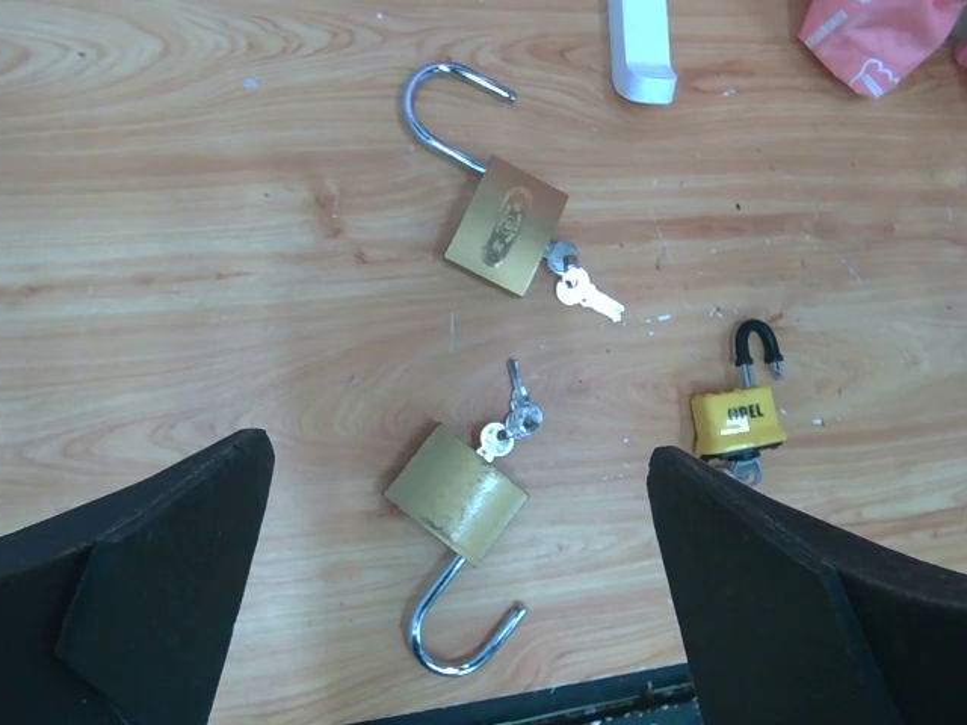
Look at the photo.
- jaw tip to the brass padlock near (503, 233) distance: 23.6 cm
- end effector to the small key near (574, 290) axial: 20.2 cm
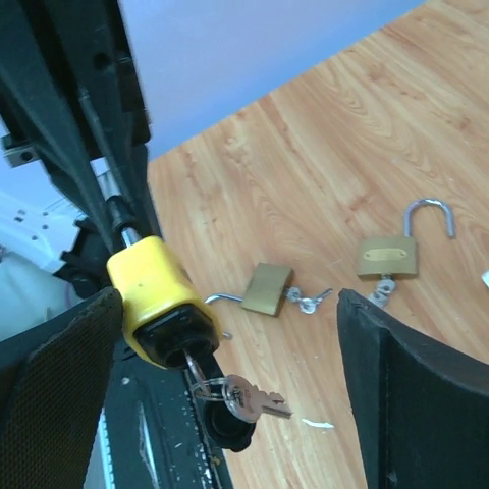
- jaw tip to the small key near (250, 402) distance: 4.2 cm
